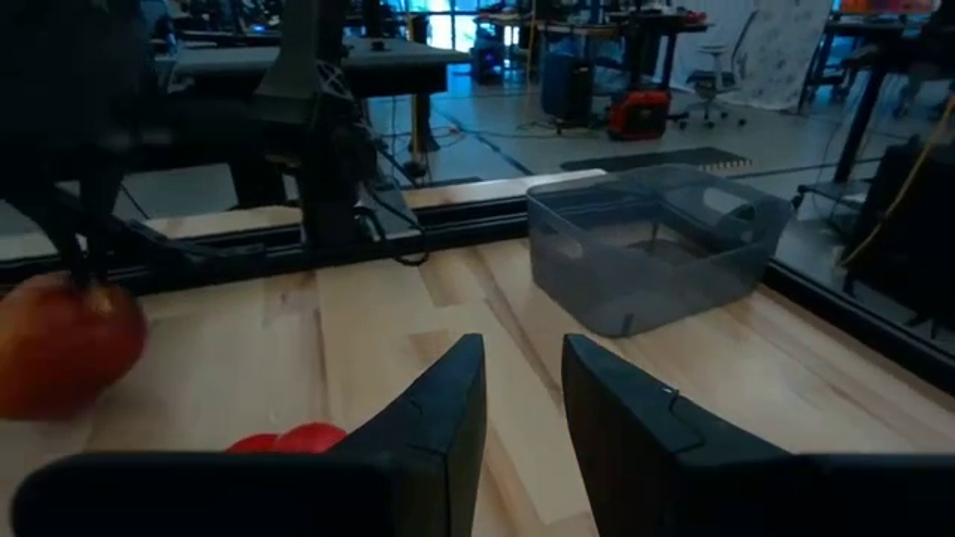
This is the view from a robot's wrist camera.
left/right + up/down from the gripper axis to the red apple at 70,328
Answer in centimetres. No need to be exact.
23 left, 6 down
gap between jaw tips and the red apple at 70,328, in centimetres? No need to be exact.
27
